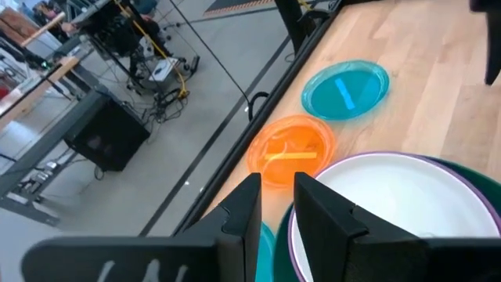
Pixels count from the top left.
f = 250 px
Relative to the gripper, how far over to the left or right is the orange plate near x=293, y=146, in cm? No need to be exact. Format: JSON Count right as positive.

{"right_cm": 6}

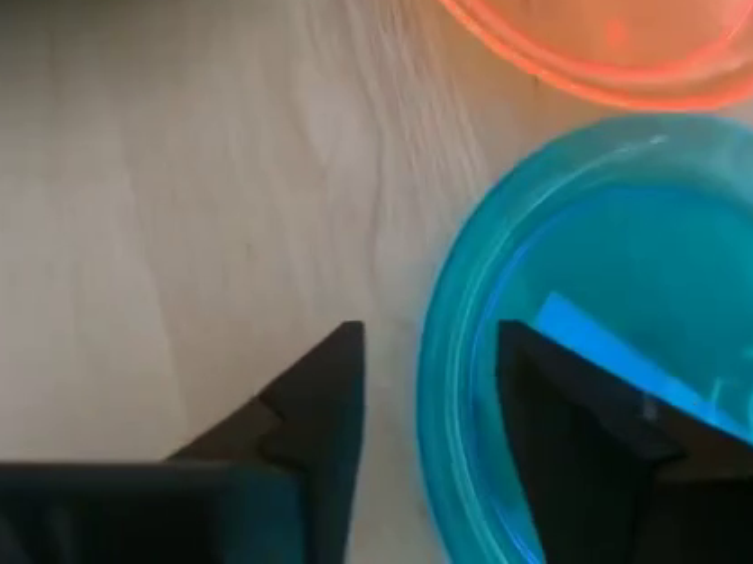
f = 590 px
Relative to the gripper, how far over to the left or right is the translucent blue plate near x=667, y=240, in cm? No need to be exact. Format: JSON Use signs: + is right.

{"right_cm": 8}

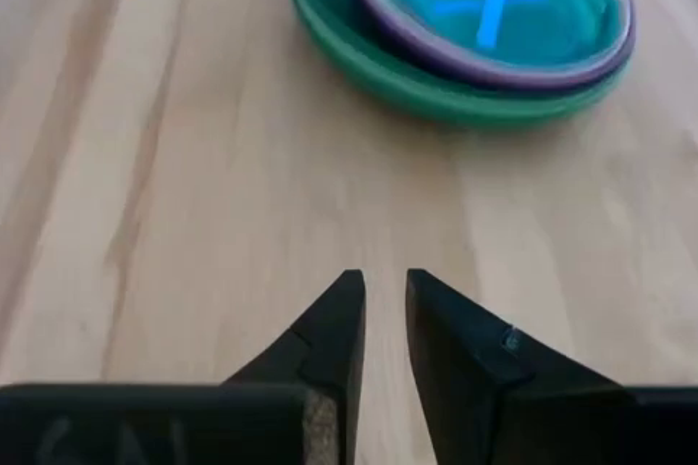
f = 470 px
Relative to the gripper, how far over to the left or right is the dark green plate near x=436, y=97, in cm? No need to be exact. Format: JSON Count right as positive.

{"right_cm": 5}

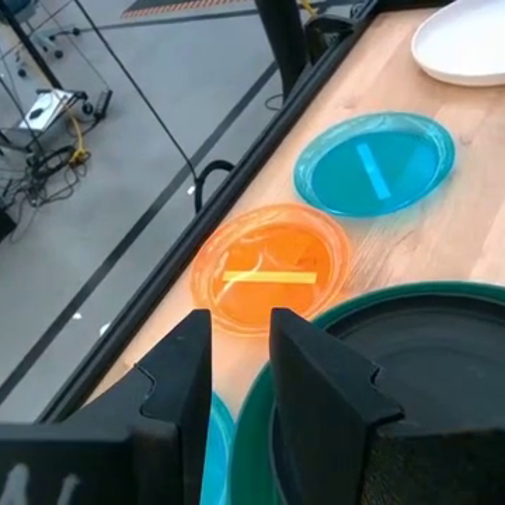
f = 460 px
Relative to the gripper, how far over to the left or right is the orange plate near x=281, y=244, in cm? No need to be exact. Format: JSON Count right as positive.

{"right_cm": 8}

